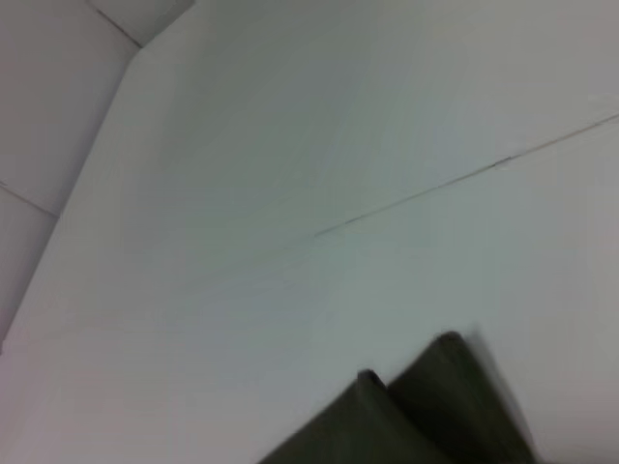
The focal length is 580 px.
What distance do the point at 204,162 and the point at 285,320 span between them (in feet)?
0.941

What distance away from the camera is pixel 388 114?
0.444 metres

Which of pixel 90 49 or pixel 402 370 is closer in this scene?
pixel 402 370

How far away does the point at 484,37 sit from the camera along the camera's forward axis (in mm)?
413

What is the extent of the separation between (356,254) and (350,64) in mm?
216

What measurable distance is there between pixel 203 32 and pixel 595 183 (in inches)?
28.25

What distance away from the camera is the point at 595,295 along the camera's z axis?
26.2 cm

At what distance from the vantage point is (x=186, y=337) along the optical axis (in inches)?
18.73

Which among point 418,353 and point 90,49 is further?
point 90,49

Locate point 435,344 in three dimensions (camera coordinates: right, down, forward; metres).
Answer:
(0.062, 0.056, 0.300)

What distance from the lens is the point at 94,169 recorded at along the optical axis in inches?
35.55

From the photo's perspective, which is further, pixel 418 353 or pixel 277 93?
pixel 277 93

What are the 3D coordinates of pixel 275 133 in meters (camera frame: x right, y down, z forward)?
(-0.038, -0.096, 0.554)

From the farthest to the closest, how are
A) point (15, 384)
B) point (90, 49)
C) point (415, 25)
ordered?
point (90, 49) → point (15, 384) → point (415, 25)

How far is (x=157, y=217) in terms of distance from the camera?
64.7 cm

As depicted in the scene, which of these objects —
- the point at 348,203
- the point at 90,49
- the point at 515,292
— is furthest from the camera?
the point at 90,49

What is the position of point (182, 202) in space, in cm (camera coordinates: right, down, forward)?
(-14.0, -3.4, 62.0)

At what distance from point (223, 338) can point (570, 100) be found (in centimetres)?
28.2

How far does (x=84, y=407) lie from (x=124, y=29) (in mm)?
763

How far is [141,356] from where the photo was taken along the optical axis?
0.509m

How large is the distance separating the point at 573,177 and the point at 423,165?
4.13 inches

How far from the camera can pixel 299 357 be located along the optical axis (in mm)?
371

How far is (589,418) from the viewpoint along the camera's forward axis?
0.775 feet
